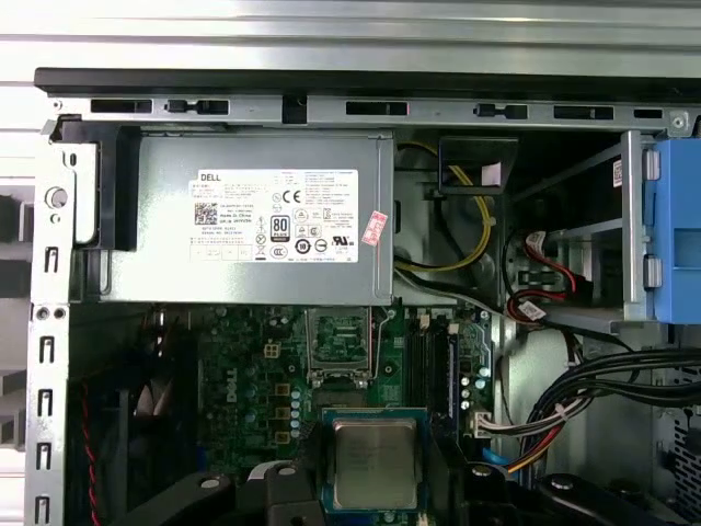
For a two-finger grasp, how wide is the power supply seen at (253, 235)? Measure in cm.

10.6 cm

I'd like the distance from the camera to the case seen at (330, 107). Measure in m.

0.189 m

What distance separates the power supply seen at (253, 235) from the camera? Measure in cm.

19.7 cm

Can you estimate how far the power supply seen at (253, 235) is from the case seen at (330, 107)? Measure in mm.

66 mm

